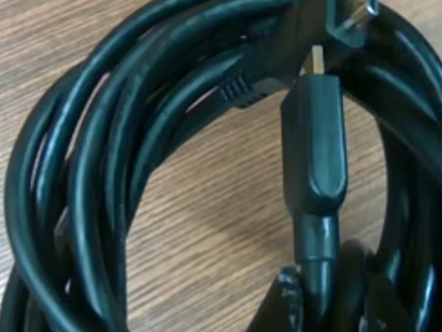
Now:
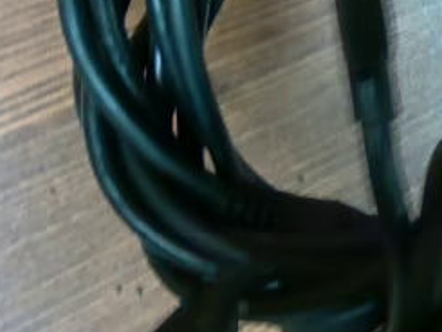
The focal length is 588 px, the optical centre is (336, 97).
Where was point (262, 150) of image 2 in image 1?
hidden
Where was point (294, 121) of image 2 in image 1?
hidden
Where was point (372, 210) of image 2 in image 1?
out of view
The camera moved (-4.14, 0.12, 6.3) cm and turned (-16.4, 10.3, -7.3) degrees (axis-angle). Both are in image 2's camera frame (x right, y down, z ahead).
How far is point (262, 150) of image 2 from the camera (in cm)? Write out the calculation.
In image 1: hidden, so can't triangulate
Estimated depth ≈ 20.4 cm
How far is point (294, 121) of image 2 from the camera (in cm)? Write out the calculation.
In image 1: hidden, so can't triangulate
Estimated depth ≈ 20.8 cm
